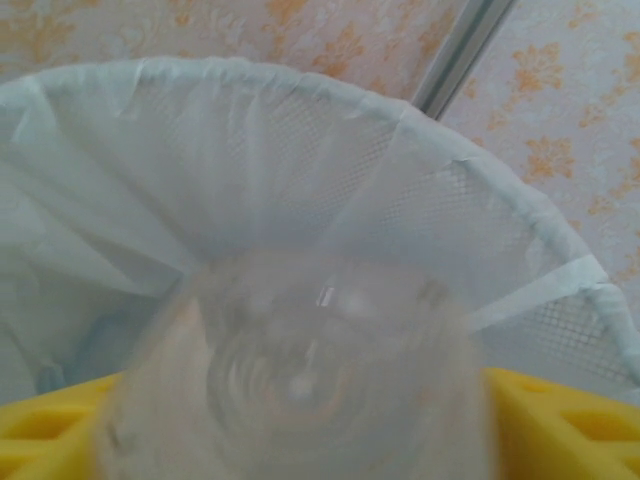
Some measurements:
Please estimate how far the bin seen at 430,135 lies ahead of the gripper tips along its pointing axis. A rough figure will do. Answer in a sentence.
The forward offset of the bin seen at 430,135 from the gripper's fingertips along the gripper's pointing direction is 0.12 m.
How far do the fingertips need to slide left or right to match up with the bin seen at 430,135? A rough figure will do. Answer in a sentence.
For the fingers to line up with the bin seen at 430,135, the hand should shift 0.05 m to the right.
Vertically, in the tool's frame, how far is it from the tool tip's line to the bin seen at 430,135? A rough figure will do. Answer in a sentence.
Looking through the wrist camera, the vertical separation between the gripper's forward line and the bin seen at 430,135 is 0.04 m up.
